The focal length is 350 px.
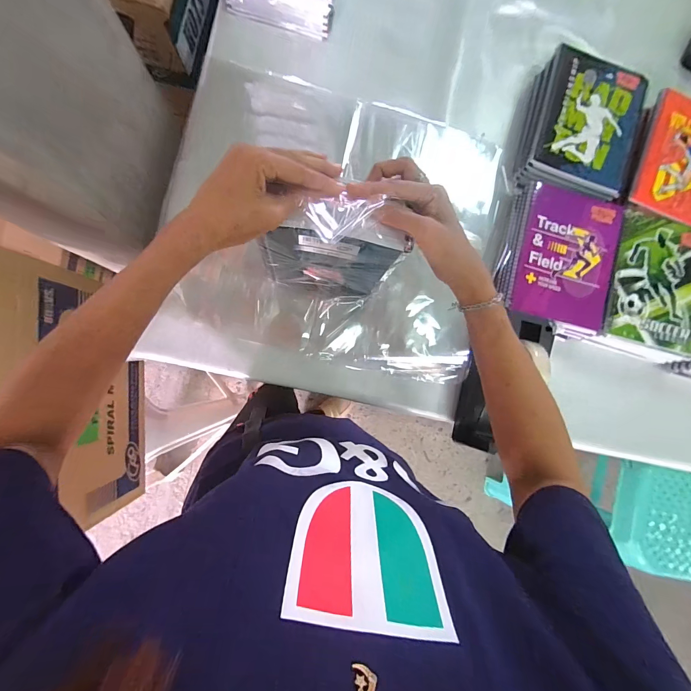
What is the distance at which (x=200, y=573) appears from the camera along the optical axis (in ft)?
0.66

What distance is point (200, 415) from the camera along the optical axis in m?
1.01

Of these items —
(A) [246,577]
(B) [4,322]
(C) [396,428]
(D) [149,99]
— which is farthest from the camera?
(C) [396,428]

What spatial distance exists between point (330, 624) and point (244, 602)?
4.7 cm

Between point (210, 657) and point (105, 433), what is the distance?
1.796ft

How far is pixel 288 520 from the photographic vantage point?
0.24 meters

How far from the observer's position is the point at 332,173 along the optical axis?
0.33 m

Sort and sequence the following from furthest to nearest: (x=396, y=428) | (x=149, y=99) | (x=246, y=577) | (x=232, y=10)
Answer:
(x=396, y=428) → (x=149, y=99) → (x=232, y=10) → (x=246, y=577)

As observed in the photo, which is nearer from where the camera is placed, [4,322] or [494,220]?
[4,322]

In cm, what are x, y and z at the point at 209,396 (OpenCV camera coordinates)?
(-47.0, 17.6, 119.4)

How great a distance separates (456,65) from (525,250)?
327 mm

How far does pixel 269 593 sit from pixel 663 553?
1.06m

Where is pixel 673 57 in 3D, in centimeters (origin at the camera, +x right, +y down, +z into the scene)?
(53.2, -46.6, 56.2)

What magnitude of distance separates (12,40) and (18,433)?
39.1 centimetres

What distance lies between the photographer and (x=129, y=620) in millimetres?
170

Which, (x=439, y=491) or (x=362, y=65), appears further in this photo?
(x=439, y=491)

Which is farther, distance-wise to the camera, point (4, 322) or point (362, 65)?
point (362, 65)

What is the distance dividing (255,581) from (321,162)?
32.7 cm

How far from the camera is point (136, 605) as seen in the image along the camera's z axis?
179mm

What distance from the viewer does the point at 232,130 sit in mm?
521

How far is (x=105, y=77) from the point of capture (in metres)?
0.47

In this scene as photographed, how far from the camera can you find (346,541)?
0.24 metres

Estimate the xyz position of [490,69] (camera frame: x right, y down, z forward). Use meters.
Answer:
(0.233, -0.445, 0.559)
